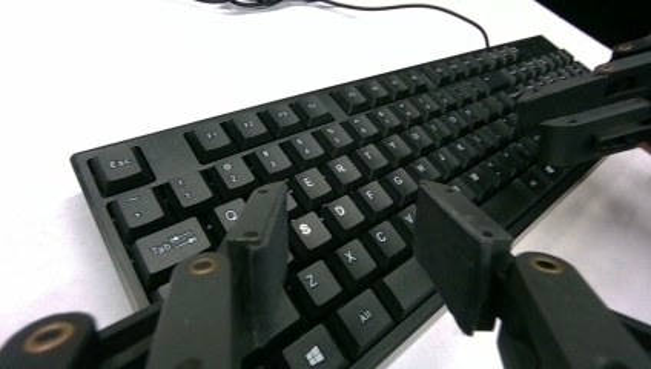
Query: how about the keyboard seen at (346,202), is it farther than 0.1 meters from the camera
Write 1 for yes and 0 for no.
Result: 1
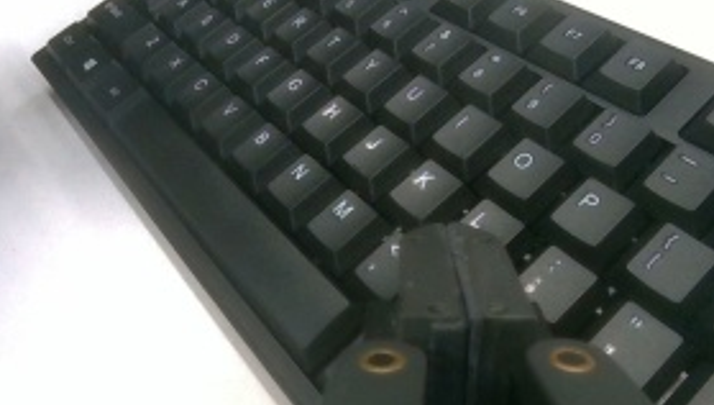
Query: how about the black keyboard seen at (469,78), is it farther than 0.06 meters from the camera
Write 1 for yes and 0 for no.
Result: 1
